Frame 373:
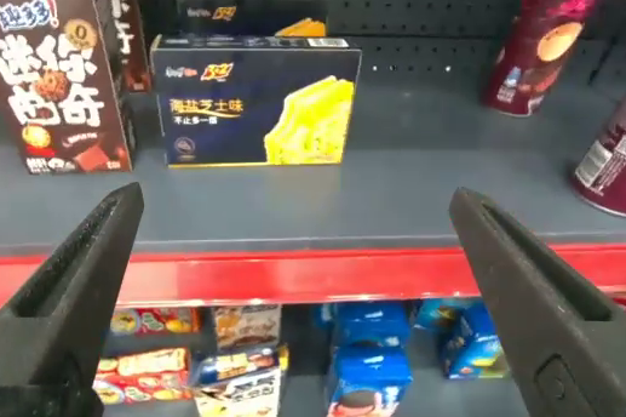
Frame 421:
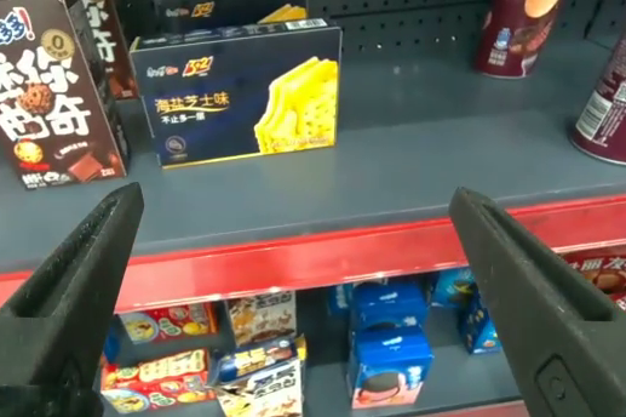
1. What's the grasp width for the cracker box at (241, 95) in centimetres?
Around 10.2 centimeters
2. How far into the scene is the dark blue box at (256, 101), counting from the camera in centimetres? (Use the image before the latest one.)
Around 31.8 centimeters
